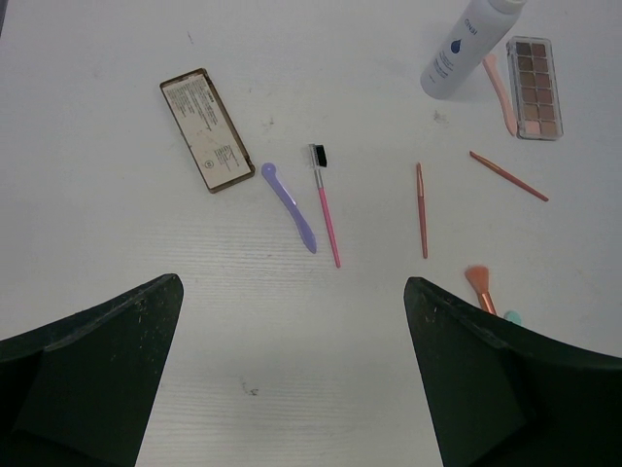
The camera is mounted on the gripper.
Camera-to-pink black-tipped brush at x=324, y=204 range, in cm? Answer in a sentence. Its depth is about 39.6 cm.
Is point x=506, y=447 nearer to the camera than the purple stick at x=290, y=206, or the other way round? Answer in a sentence. Point x=506, y=447 is the nearer one.
how far between the brown palette at x=206, y=134 and the pink black-tipped brush at x=324, y=204
[cm] Tell me briefly. 14.0 cm
From where this photo was taken, how far away is the whitish bottle at x=466, y=49, in cm? Answer in a sentence. The depth is 35.8 cm.
what is distance of the brown palette at x=206, y=134 to the camera
[cm] Tell me briefly. 38.6 cm, roughly.
How far do you reckon the purple stick at x=290, y=206 is from the whitish bottle at x=466, y=49, in cm? Tell me briefly. Close to 22.7 cm.
distance point x=153, y=64 and point x=213, y=202
[cm] Tell me briefly. roughly 16.9 cm
Range to point x=153, y=64, in cm? Tell me briefly. Somewhere near 40.6 cm.
